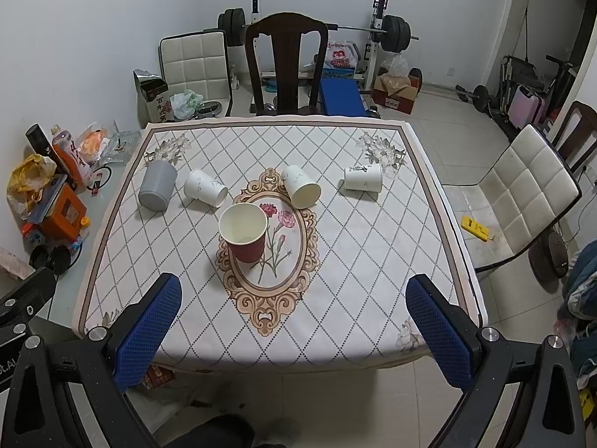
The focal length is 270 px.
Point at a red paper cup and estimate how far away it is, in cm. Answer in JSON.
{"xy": [245, 231], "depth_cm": 47.2}
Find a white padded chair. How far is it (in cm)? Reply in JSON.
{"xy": [514, 189], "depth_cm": 86.2}
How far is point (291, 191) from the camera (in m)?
0.591
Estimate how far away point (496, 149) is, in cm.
198.9
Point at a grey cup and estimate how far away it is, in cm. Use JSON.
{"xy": [157, 185], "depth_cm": 57.6}
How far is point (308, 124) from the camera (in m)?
0.831
